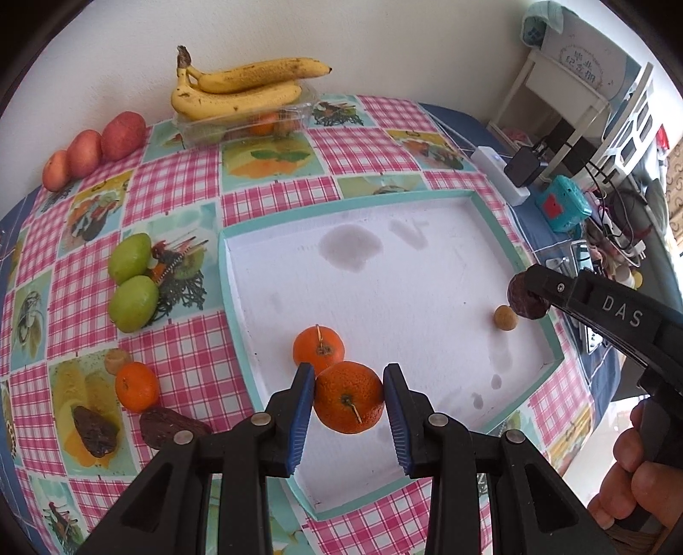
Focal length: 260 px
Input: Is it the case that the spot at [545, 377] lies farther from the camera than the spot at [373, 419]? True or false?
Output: True
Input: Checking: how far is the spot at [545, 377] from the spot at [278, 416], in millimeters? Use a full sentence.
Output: From the spot at [545, 377] to the spot at [278, 416] it is 265mm.
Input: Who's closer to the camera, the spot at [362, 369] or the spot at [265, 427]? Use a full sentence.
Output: Comparing the spot at [362, 369] with the spot at [265, 427], the nearer to the camera is the spot at [265, 427].
